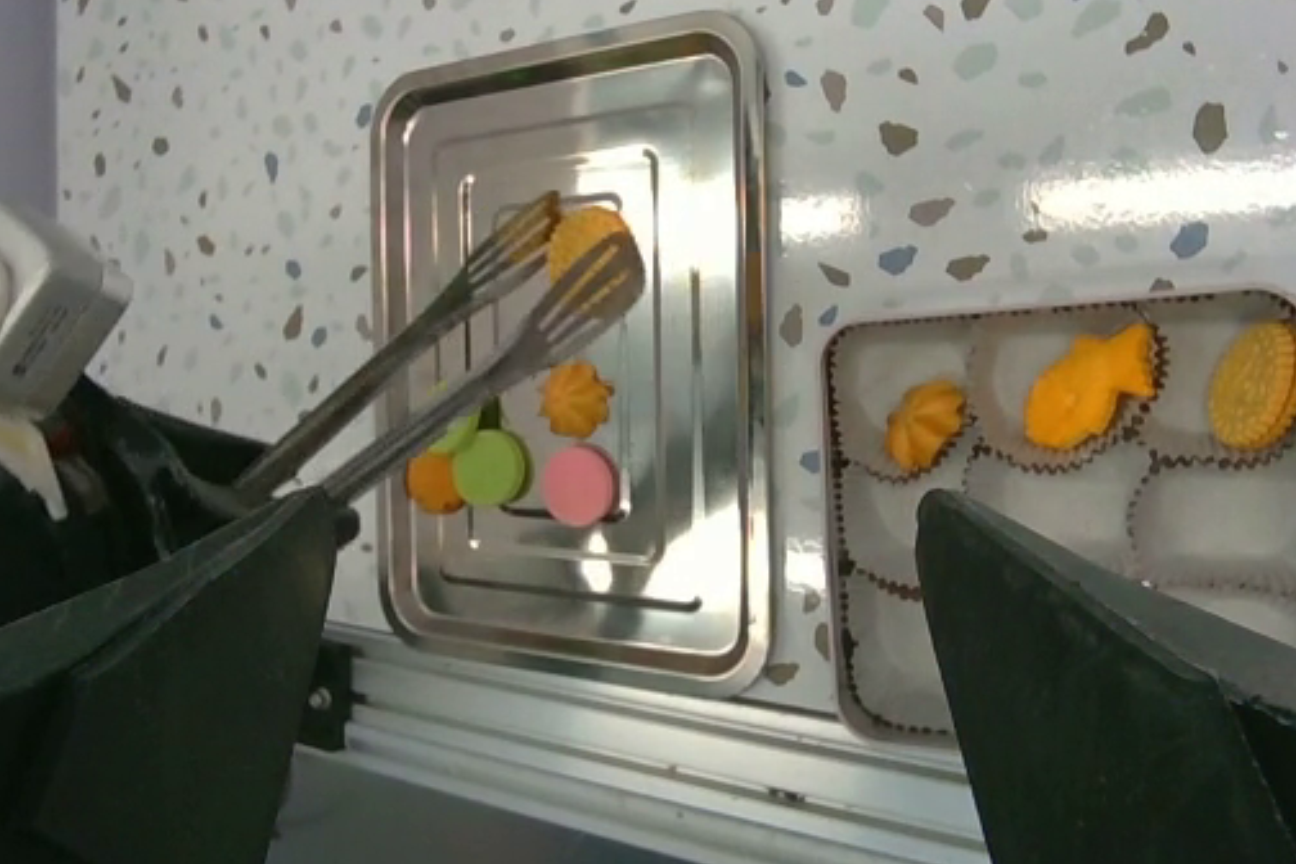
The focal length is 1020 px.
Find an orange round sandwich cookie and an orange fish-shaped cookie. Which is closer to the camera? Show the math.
Orange round sandwich cookie: at (1261, 376), depth ≈ 36.5 cm
Orange fish-shaped cookie: at (1071, 407), depth ≈ 40.6 cm
Compare the depths: 36.5 < 40.6
Answer: orange round sandwich cookie
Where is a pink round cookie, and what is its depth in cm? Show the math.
Pixel: (579, 477)
Opposite edges: (579, 446), (579, 525)
Size in pixels = 525 - 446 = 79 px
Real size ≈ 4.3 cm
Depth = focal length * real size / size in pixels = 1020 * 4.3 / 79 = 55.5 cm
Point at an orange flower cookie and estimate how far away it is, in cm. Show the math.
Pixel: (924, 425)
Opposite edges: (894, 459), (952, 387)
Size in pixels = sqrt((952 - 894)^2 + (459 - 387)^2) = 92 px
Real size ≈ 3.9 cm
Depth = focal length * real size / size in pixels = 1020 * 3.9 / 92 = 43.2 cm
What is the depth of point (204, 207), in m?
0.717
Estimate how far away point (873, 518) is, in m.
0.455
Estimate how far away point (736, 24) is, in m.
0.497
